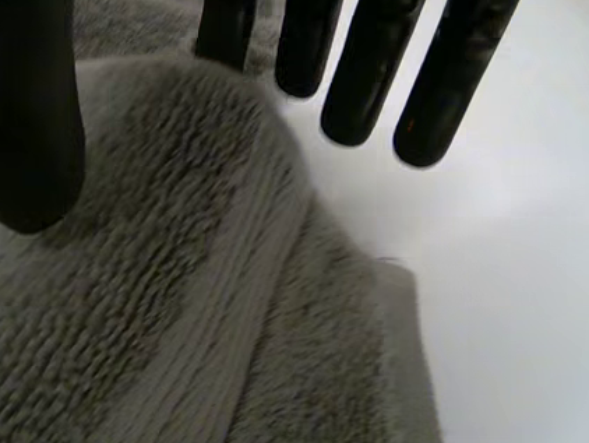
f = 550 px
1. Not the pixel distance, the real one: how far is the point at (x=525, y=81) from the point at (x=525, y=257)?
My estimate is 6.2 in.
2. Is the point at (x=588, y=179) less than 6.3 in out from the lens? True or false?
false
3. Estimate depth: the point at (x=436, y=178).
Depth: 12.2 in.
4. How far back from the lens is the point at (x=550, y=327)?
Looks like 11.0 in.
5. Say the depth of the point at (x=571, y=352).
10.9 in or so.
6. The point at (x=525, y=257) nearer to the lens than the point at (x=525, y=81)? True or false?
true
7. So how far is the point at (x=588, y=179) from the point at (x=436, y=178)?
Looks like 4.6 in.
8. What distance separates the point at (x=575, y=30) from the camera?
Close to 18.5 in.
